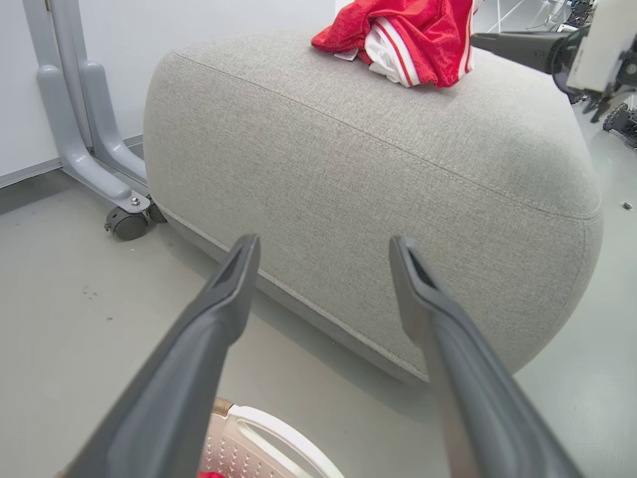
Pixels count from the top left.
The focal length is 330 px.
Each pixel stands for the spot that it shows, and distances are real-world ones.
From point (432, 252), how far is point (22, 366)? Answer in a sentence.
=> A straight line from point (432, 252) to point (22, 366) would be 48.5 centimetres long.
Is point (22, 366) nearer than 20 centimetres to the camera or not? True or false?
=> false
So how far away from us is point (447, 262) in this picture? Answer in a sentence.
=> Point (447, 262) has a depth from the camera of 28.6 centimetres.
